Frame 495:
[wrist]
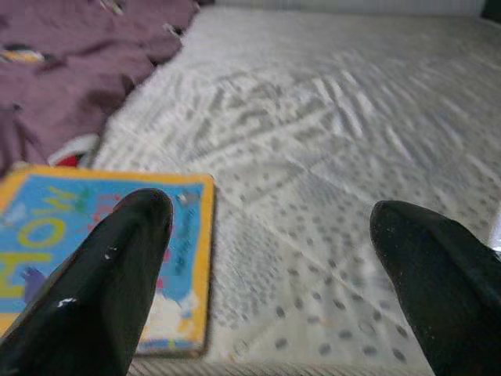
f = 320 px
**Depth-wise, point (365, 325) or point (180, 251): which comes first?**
Point (365, 325)

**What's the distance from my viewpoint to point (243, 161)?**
36.9 cm

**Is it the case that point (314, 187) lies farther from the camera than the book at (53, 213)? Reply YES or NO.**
YES

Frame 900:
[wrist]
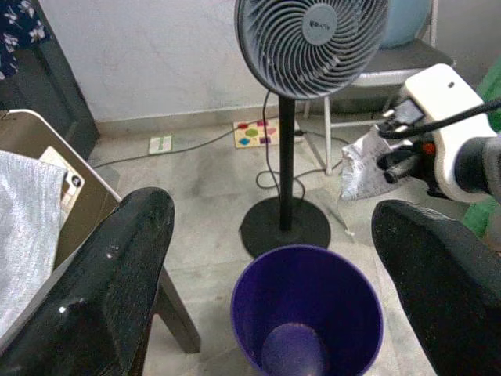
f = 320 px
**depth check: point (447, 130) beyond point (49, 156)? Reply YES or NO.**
NO

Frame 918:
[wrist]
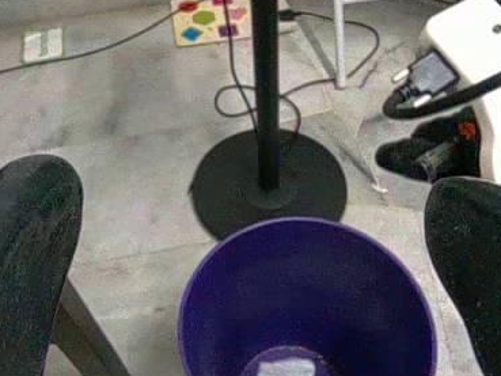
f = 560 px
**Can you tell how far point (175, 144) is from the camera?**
112.9 cm

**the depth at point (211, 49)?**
130.1 cm

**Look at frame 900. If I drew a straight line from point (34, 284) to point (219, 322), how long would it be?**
72.9 cm

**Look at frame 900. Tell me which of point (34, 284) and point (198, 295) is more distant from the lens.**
Point (198, 295)

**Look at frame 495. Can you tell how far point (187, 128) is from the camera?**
43.1 cm

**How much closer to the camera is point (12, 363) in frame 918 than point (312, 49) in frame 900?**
47.6 cm

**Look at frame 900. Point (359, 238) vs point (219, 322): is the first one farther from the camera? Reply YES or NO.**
YES

